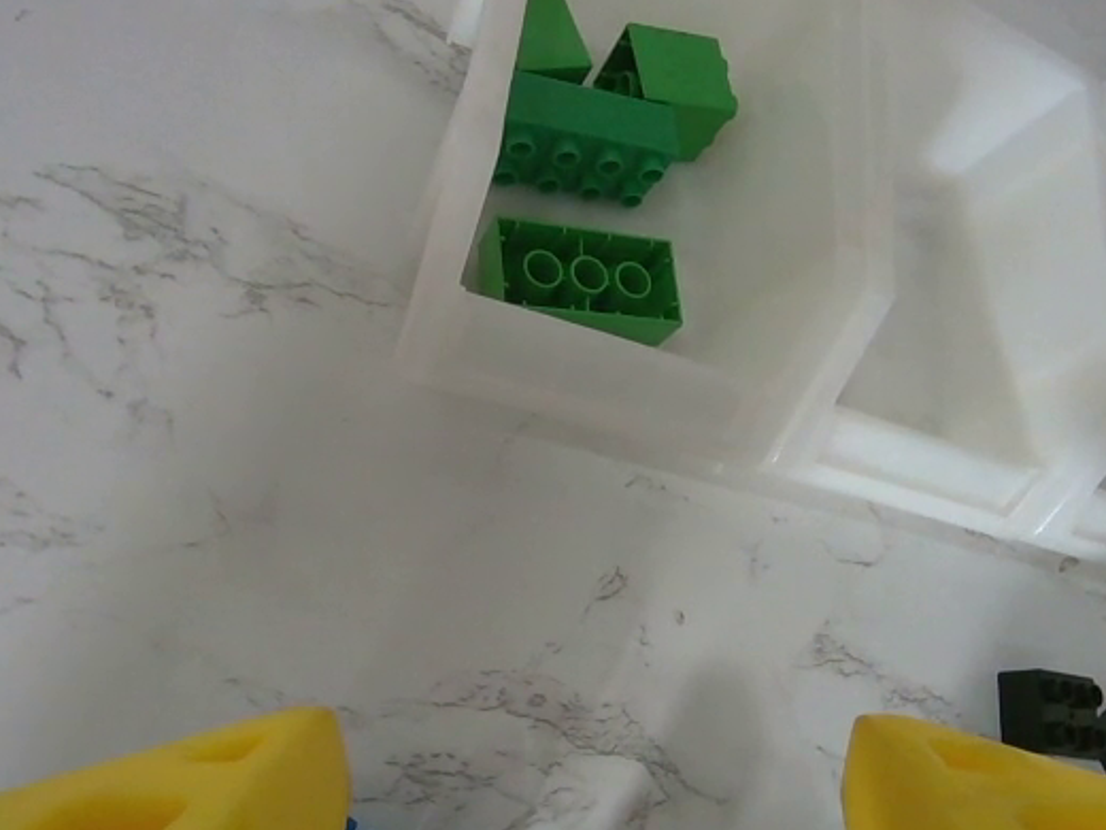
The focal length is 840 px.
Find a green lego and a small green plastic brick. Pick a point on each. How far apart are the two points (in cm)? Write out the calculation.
Green lego: pixel (594, 145), depth ~ 27.5 cm
Small green plastic brick: pixel (607, 284), depth ~ 27.1 cm
Difference in the image plane ~ 4.7 cm
Depth difference = 27.5 - 27.1 = 0.4 cm
Distance = sqrt(difference in the image plane**2 + depth difference**2) = sqrt(4.7**2 + 0.4**2) = 4.7 cm
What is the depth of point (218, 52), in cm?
26.2
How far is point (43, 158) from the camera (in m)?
0.232
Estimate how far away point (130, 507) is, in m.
0.219
